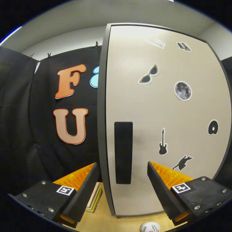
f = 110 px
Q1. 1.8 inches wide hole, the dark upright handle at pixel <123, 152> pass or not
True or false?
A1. true

